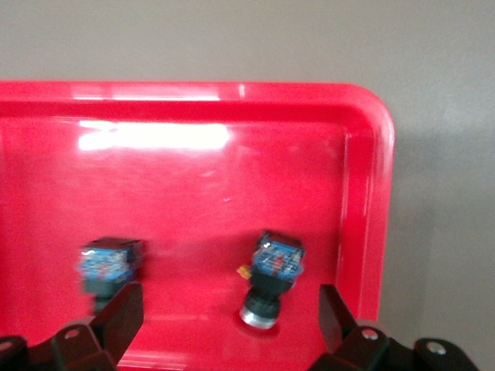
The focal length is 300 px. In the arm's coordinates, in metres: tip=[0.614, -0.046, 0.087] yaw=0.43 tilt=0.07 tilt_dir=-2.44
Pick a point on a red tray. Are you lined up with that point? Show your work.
Red tray: pixel (188, 168)
Spot straight below the gripper: (244, 253)
Offset right in the picture ~ -0.042 m
Offset up in the picture ~ 0.071 m
Picture right, in the arm's axes = (cos(yaw), sin(yaw)) = (cos(0.43), sin(0.43)) = (0.909, 0.417)
Picture up, in the arm's axes = (-sin(yaw), cos(yaw)) = (-0.417, 0.909)
Move = offset right * picture right + offset up * picture up = -0.042 * (0.909, 0.417) + 0.071 * (-0.417, 0.909) = (-0.068, 0.047) m
Target = tip + move = (0.614, -0.046) + (-0.068, 0.047) = (0.546, 0.001) m
Distance to move = sqrt((-0.068)**2 + 0.047**2) = 0.083 m
Lined up (within 0.02 m)? 0.083 >= 0.02, so no
